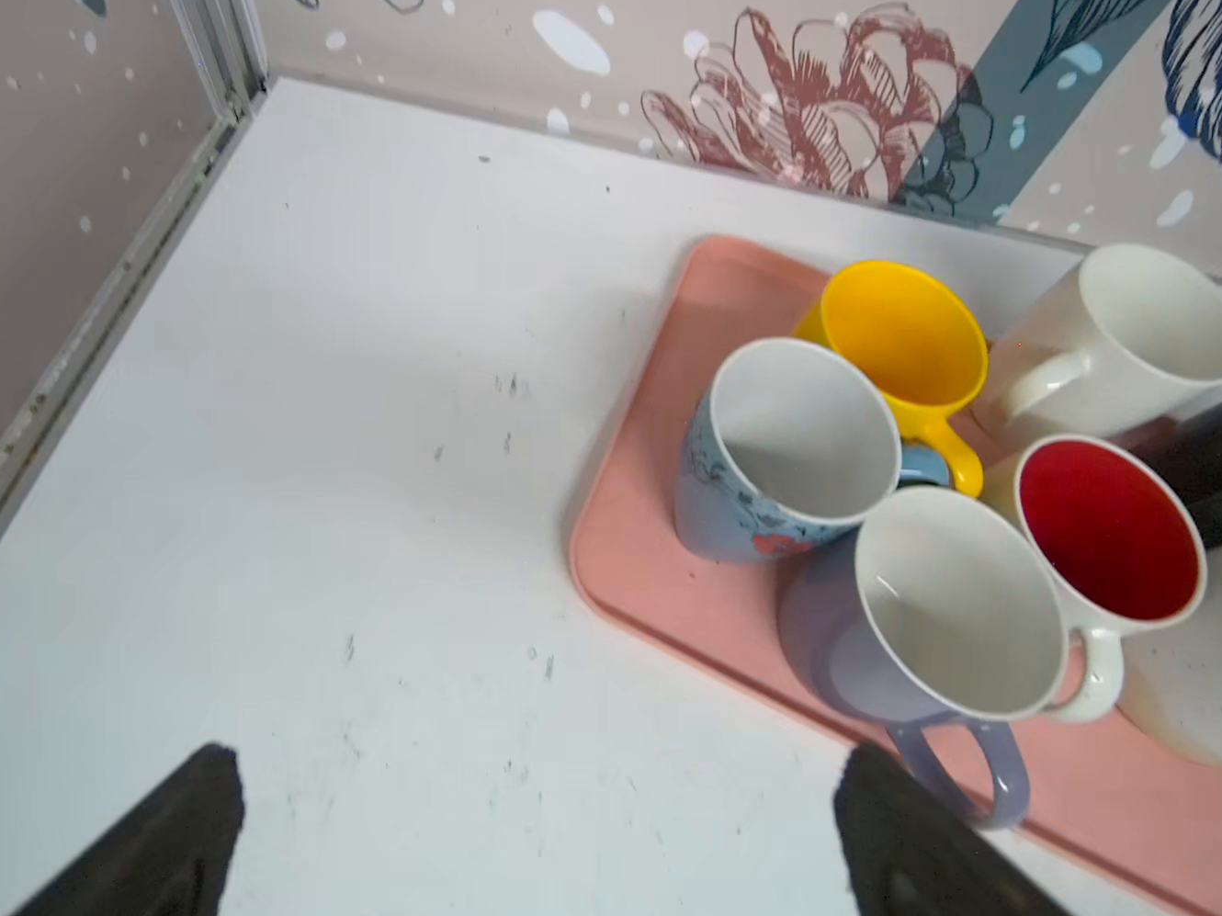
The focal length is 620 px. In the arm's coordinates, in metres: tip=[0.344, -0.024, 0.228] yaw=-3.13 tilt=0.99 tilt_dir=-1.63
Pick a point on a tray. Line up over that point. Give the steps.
Tray: at (1194, 834)
Spot straight below the gripper: (479, 794)
Error right in the picture ≈ 0.341 m
Error up in the picture ≈ -0.019 m
Picture right, in the arm's axes = (cos(yaw), sin(yaw)) = (cos(-3.13), sin(-3.13)) = (-1.000, -0.012)
Picture up, in the arm's axes = (-sin(yaw), cos(yaw)) = (0.012, -1.000)
Move = error right × picture right + error up × picture up = 0.341 × (-1.000, -0.012) + (-0.019) × (0.012, -1.000) = (-0.341, 0.015) m
New position = tip + move = (0.344, -0.024) + (-0.341, 0.015) = (0.003, -0.009) m
Length of the move = √((-0.341)² + 0.015²) = 0.341 m
Lined up already (within 0.02 m)? 0.341 ≥ 0.02, so no
